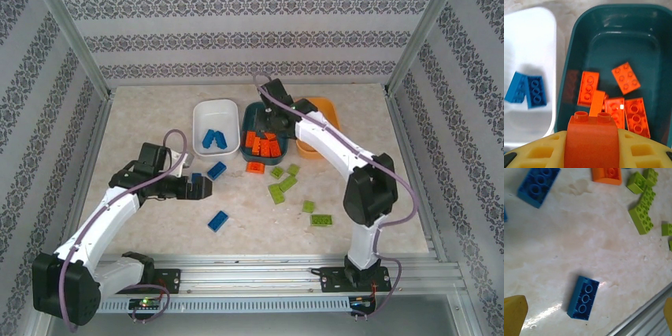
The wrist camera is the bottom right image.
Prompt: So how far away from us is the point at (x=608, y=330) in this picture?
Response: Looks like 26.5 centimeters.

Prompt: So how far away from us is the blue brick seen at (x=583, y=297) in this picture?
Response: Looks like 22.0 centimeters.

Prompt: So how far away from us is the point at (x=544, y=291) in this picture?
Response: Looks like 20.7 centimeters.

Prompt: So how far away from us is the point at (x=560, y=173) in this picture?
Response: Looks like 22.3 centimeters.

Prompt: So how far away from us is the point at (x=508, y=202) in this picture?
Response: Looks like 18.7 centimeters.

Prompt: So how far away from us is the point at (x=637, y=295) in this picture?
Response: Looks like 30.7 centimeters.

